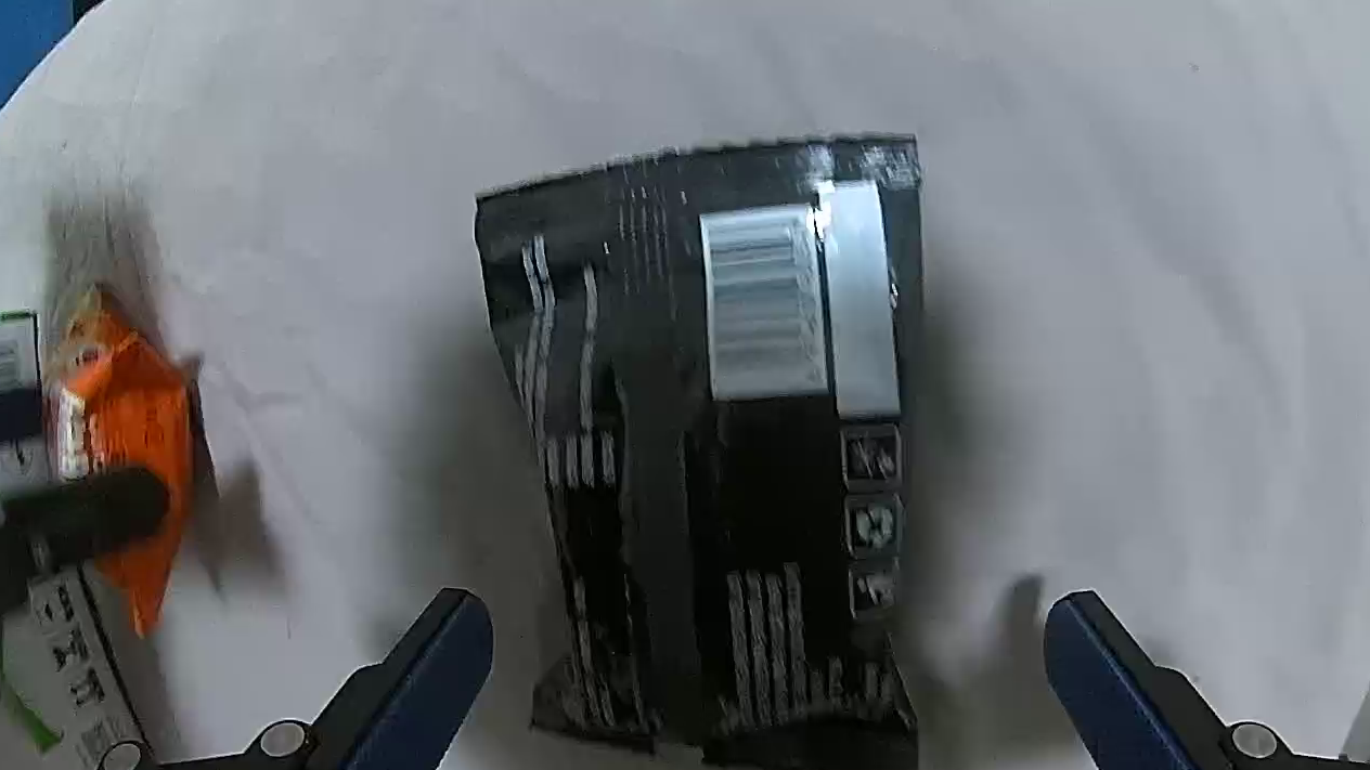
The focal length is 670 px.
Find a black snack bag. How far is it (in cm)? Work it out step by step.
Pixel: (701, 321)
Opposite edges: (540, 463), (907, 457)
Apparent size = sqrt((907 - 540)^2 + (463 - 457)^2) = 367 px
Actual size: about 6.1 cm
Depth = focal length * actual size / apparent size = 670 * 6.1 / 367 = 11.1 cm
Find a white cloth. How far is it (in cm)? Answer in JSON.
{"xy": [1152, 52], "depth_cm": 9.8}
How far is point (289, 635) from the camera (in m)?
0.147
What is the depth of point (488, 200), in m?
0.105
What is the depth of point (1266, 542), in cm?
11.4
